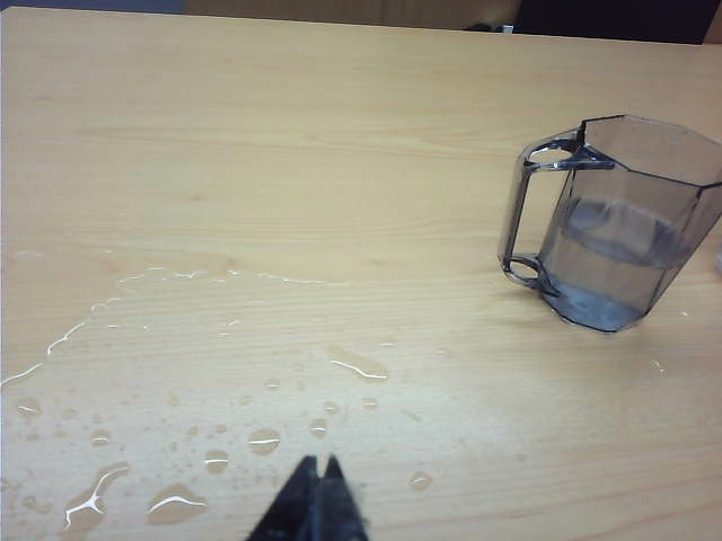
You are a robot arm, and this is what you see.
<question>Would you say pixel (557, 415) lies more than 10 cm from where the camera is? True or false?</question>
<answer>true</answer>
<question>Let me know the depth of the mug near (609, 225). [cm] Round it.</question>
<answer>26 cm</answer>
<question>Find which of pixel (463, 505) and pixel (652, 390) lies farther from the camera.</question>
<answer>pixel (652, 390)</answer>
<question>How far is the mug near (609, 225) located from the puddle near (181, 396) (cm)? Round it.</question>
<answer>23 cm</answer>
